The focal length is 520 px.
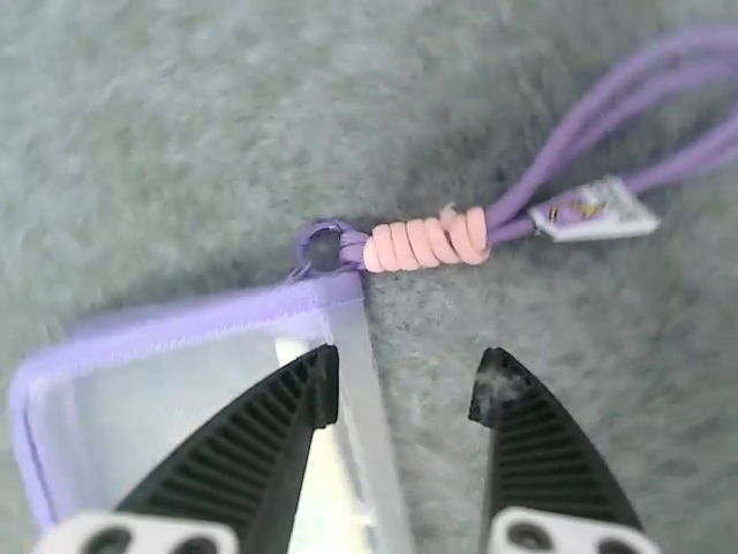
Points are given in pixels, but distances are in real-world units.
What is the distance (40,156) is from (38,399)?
0.305 ft

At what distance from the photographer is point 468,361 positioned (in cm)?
17.9

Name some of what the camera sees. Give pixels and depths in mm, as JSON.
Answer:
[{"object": "pouch", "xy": [174, 330], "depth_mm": 165}]

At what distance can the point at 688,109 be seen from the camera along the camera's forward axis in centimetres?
17.0

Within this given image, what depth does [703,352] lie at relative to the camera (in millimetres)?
168

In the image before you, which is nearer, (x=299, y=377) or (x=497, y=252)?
(x=299, y=377)

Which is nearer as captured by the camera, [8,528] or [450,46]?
[450,46]

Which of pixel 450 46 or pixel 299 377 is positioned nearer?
pixel 299 377

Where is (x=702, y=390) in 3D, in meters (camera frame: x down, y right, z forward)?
(0.036, 0.104, 0.168)

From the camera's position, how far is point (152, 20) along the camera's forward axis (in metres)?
0.197

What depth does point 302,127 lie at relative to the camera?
189 mm

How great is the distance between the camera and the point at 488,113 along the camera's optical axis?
0.179 metres

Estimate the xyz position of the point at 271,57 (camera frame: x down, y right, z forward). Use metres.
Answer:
(-0.081, -0.040, 0.191)

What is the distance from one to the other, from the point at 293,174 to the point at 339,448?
9.9cm

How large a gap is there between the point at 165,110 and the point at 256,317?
0.093 metres

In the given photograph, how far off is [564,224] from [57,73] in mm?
198

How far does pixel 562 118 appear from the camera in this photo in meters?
0.176

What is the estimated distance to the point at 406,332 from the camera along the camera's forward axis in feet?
0.597
